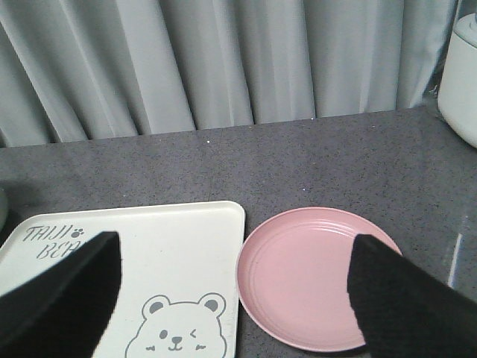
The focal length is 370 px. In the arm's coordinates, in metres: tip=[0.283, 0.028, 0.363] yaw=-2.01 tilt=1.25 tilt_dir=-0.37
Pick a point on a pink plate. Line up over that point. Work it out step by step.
Pink plate: at (313, 277)
Spot straight below the gripper: below the picture
Error right in the picture ≈ 0.040 m
Error up in the picture ≈ 0.188 m
Picture right, in the arm's axes = (cos(yaw), sin(yaw)) = (cos(-2.01), sin(-2.01)) = (-0.425, -0.905)
Picture up, in the arm's axes = (-sin(yaw), cos(yaw)) = (0.905, -0.425)
Move = error right · picture right + error up · picture up = 0.040 · (-0.425, -0.905) + 0.188 · (0.905, -0.425) = (0.153, -0.116) m
New position = tip + move = (0.283, 0.028) + (0.153, -0.116) = (0.436, -0.088) m
Distance to move = √(0.153² + (-0.116)²) = 0.192 m
Lined up before the move (within 0.02 m)? 0.192 ≥ 0.02, so no
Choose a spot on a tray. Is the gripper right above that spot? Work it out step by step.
Tray: at (179, 239)
Spot straight below the gripper: below the picture
Error right in the picture ≈ -0.140 m
Error up in the picture ≈ 0.275 m
Picture right, in the arm's axes = (cos(yaw), sin(yaw)) = (cos(-2.01), sin(-2.01)) = (-0.425, -0.905)
Picture up, in the arm's axes = (-sin(yaw), cos(yaw)) = (0.905, -0.425)
Move = error right · picture right + error up · picture up = -0.140 · (-0.425, -0.905) + 0.275 · (0.905, -0.425) = (0.308, 0.010) m
New position = tip + move = (0.283, 0.028) + (0.308, 0.010) = (0.591, 0.038) m
Distance to move = √(0.308² + 0.010²) = 0.308 m
Lined up (within 0.02 m)? 0.308 ≥ 0.02, so no
